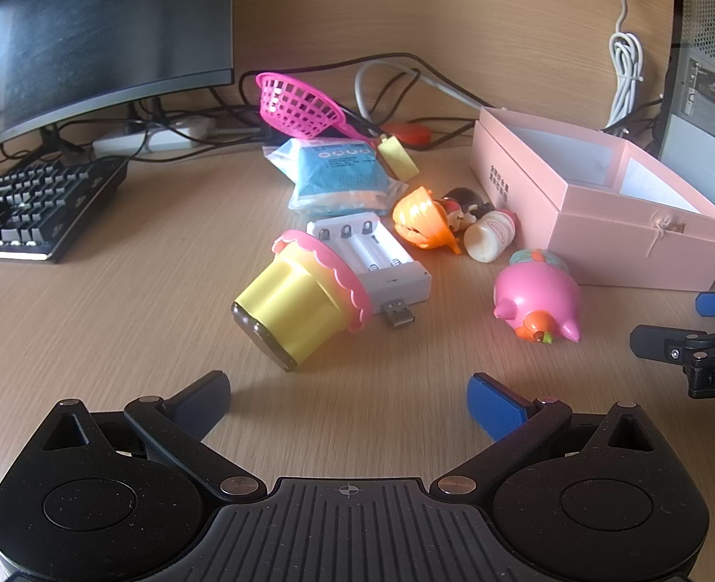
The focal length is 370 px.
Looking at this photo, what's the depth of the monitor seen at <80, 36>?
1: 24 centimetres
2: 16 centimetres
1
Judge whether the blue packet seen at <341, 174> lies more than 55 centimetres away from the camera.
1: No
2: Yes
1
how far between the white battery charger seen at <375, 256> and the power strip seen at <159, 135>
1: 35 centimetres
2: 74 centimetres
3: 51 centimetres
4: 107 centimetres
1
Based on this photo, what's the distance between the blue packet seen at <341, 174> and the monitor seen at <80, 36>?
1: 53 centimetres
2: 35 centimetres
2
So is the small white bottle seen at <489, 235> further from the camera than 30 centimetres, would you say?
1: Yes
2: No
2
